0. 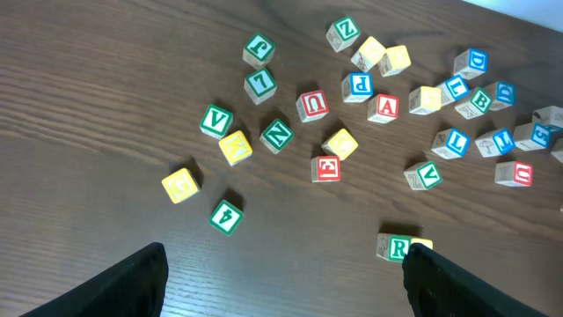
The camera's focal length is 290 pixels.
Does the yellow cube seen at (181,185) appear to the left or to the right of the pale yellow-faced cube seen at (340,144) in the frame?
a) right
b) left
b

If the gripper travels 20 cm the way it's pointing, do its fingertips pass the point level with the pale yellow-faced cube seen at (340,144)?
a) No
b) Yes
a

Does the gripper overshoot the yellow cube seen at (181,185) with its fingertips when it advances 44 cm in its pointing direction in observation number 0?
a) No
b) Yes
b

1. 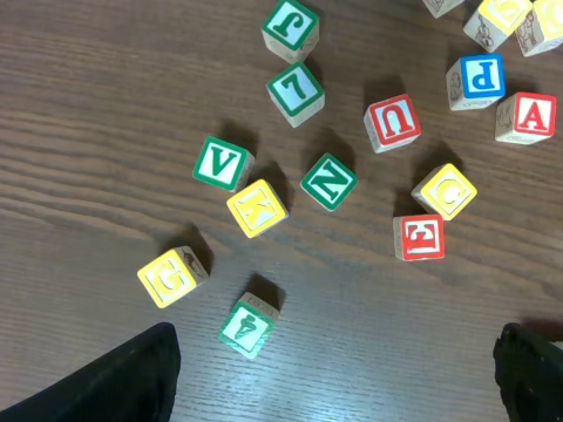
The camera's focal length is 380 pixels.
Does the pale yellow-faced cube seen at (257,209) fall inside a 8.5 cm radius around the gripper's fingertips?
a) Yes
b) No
b

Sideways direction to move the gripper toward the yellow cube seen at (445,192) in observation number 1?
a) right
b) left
a

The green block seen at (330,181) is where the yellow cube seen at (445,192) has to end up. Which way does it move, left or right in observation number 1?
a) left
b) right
a

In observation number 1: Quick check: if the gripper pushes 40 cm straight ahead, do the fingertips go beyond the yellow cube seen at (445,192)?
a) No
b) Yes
b

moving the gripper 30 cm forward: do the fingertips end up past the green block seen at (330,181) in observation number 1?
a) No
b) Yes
b

